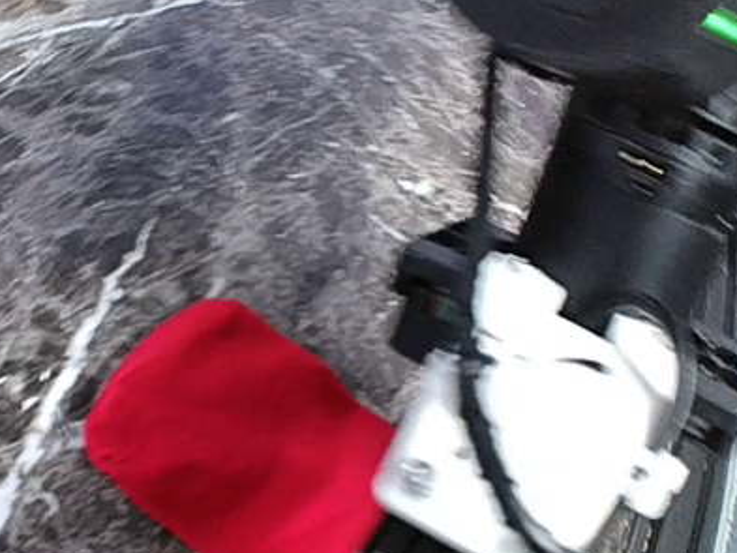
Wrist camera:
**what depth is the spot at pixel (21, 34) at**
10.0 inches

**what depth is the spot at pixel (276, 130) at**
11.4 inches

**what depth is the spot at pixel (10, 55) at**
9.7 inches

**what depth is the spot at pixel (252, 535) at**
7.3 inches

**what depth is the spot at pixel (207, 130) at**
10.6 inches

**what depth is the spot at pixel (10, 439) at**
6.7 inches

